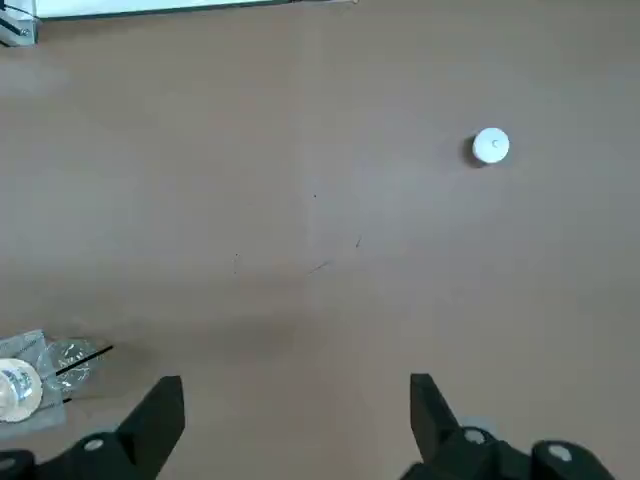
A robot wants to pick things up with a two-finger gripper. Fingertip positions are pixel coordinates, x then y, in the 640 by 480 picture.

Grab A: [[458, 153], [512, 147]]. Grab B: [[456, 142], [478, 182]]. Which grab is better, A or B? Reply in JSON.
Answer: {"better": "A", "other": "slips"}

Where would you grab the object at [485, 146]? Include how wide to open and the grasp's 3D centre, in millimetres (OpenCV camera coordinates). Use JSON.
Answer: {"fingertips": [[475, 127], [495, 169]], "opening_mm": 71, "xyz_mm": [254, -144, 596]}

